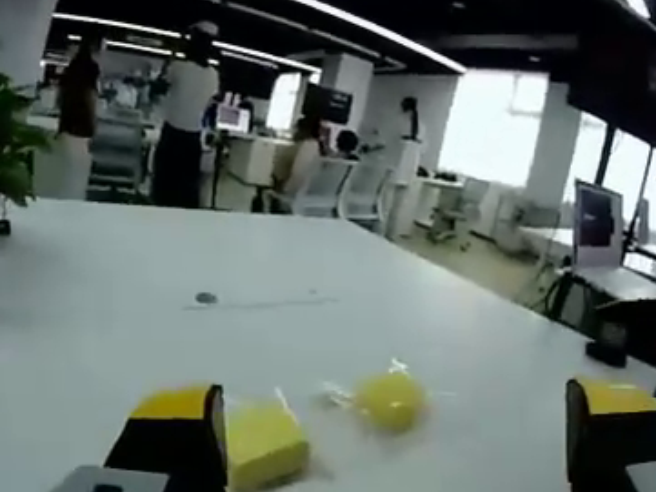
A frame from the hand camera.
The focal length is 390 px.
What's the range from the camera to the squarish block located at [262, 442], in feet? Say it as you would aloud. One foot
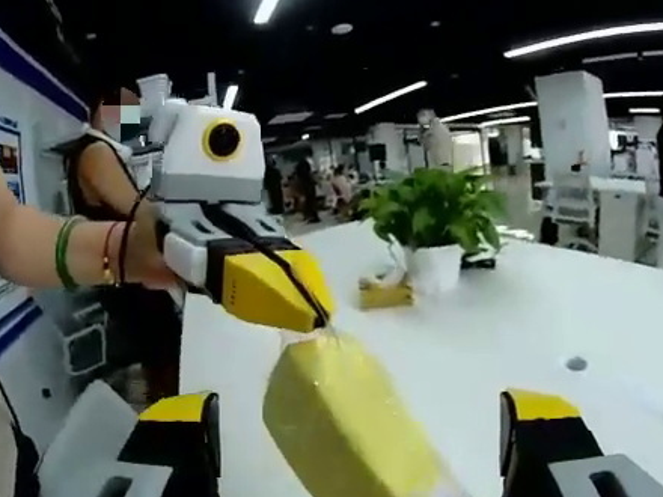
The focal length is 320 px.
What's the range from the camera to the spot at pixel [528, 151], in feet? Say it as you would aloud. Fifteen feet
